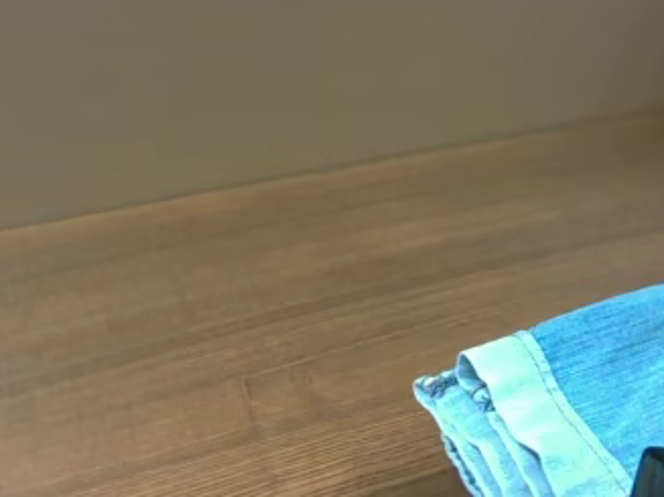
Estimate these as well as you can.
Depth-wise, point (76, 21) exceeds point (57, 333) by seven centimetres.
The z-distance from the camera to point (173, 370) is forty centimetres.
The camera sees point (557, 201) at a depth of fifty-seven centimetres.
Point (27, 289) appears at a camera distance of forty-nine centimetres.
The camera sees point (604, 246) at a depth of fifty centimetres.
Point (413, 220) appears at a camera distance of fifty-five centimetres.
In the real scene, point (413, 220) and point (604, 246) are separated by fifteen centimetres, point to point.
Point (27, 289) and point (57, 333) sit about seven centimetres from each other.
